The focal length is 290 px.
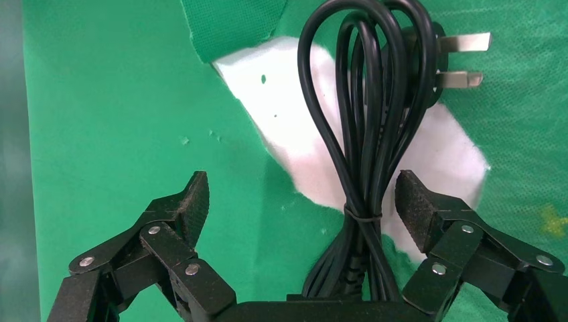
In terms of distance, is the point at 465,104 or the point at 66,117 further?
the point at 66,117

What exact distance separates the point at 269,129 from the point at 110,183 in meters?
0.165

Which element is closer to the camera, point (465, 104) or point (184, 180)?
point (465, 104)

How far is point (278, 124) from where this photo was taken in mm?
189

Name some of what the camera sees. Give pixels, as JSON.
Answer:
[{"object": "cord", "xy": [365, 120]}]

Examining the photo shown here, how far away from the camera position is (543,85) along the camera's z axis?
0.449ft

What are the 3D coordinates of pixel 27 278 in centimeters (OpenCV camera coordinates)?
(-30.8, 13.7, 34.6)

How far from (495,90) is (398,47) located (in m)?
0.063

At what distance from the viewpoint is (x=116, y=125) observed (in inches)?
9.44

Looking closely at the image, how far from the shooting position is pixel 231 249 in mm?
227

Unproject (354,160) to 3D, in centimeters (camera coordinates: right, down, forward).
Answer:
(3.7, -0.2, 15.3)

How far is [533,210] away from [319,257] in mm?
124

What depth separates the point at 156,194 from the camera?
0.242m

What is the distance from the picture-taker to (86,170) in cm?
26.6

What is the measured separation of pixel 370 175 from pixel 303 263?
0.094 m

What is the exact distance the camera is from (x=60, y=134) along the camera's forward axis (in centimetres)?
26.8

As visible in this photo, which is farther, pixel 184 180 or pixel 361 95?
pixel 184 180

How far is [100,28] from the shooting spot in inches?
8.78
